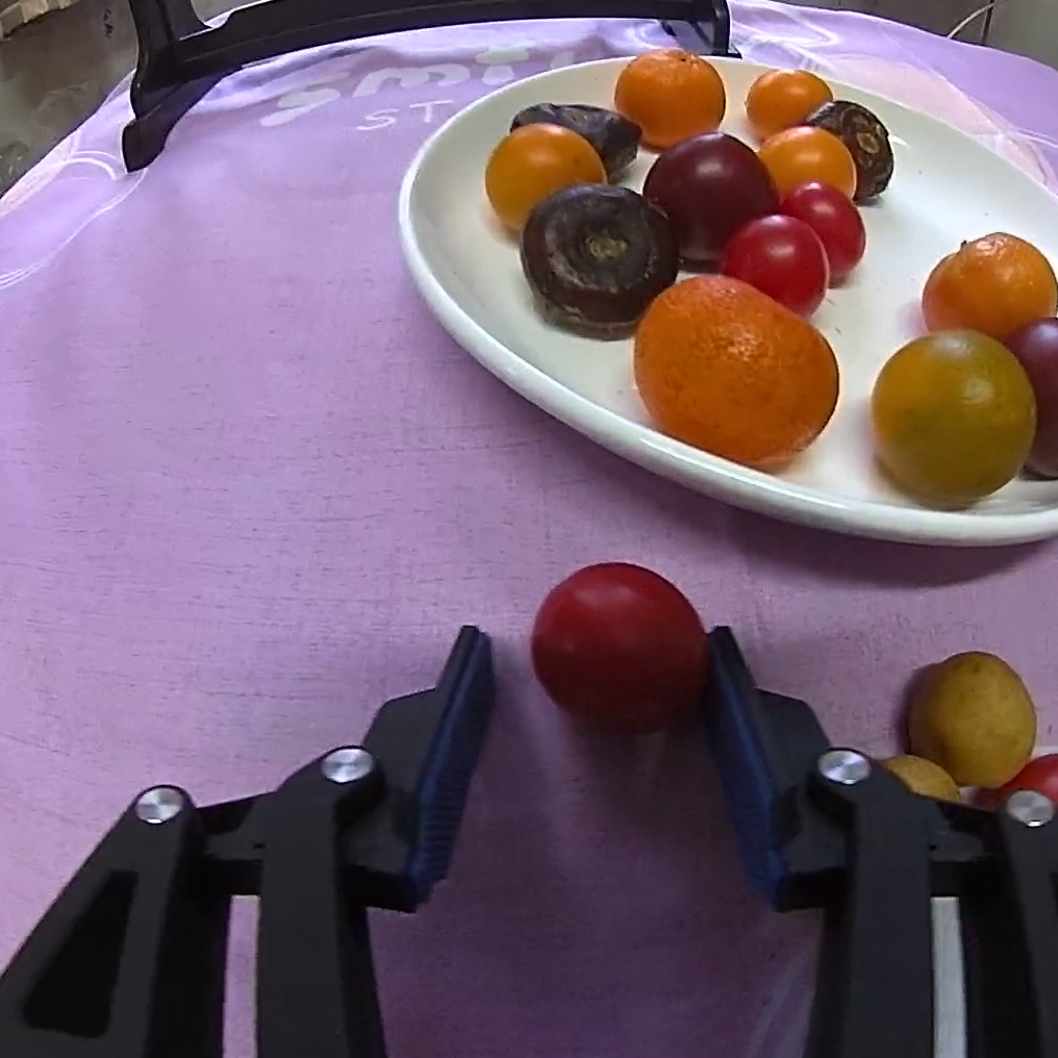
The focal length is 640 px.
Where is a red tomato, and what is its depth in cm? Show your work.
Position in the image: (621, 648)
Opposite edges: (530, 647), (706, 647)
Span in the image = 706 − 530 = 176 px
Actual span ≈ 3.1 cm
Distance from the camera = focal length × actual span / span in the image = 640 × 3.1 / 176 = 11.3 cm
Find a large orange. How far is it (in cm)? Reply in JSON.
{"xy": [735, 371], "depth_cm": 11.8}
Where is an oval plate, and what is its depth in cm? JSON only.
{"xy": [880, 246], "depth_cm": 20.4}
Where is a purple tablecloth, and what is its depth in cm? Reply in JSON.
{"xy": [134, 479], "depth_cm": 14.4}
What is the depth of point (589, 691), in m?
0.104
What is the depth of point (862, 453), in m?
0.149
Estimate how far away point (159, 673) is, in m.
0.116
